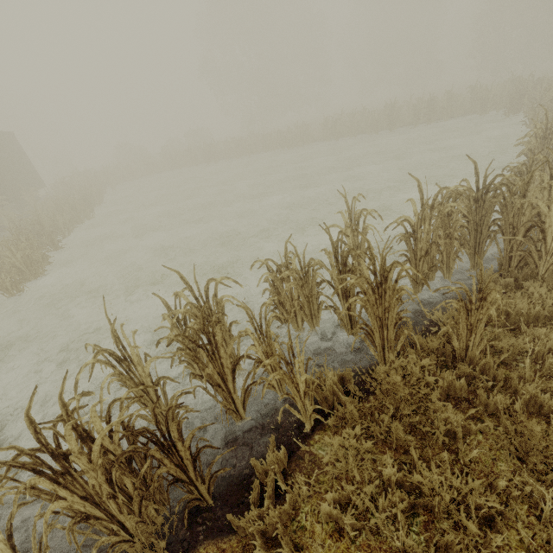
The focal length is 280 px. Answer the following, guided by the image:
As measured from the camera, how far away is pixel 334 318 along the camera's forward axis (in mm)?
4961

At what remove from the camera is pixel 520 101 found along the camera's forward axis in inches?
635

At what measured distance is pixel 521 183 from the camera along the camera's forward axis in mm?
3805

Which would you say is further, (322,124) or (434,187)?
(322,124)

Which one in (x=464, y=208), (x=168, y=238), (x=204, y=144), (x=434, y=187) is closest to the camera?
(x=464, y=208)

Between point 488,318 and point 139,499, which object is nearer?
point 139,499

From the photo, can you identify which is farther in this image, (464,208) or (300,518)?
(464,208)

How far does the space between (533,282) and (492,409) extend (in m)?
2.57

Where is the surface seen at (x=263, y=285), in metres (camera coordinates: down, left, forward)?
(0.22, 0.32, 6.70)

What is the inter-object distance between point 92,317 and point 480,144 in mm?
17646

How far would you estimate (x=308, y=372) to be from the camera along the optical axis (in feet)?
13.2

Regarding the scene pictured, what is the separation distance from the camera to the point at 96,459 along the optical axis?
7.16 ft

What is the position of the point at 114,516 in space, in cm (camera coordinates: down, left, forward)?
(207, 140, 239)

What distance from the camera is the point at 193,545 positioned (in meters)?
2.56

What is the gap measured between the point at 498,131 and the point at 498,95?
777cm

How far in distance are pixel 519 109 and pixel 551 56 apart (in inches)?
818

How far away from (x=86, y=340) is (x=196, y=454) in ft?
17.6

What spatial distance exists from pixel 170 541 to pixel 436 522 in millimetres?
2429

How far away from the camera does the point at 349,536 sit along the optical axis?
2.39m

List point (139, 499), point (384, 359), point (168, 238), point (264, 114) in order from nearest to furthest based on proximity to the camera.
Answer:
point (139, 499) < point (384, 359) < point (168, 238) < point (264, 114)

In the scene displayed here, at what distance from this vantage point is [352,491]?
2.56m
